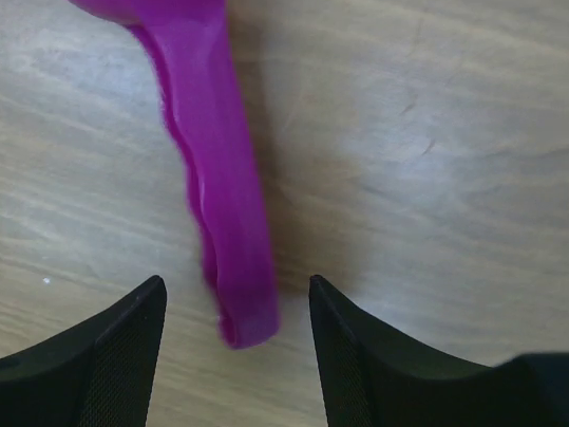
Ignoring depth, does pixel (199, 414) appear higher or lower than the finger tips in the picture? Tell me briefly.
In the picture, pixel (199, 414) appears lower than the finger tips.
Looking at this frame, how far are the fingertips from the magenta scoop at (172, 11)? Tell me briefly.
Distance is 89 mm.
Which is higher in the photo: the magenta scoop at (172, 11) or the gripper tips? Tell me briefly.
The magenta scoop at (172, 11) is higher in the photo.
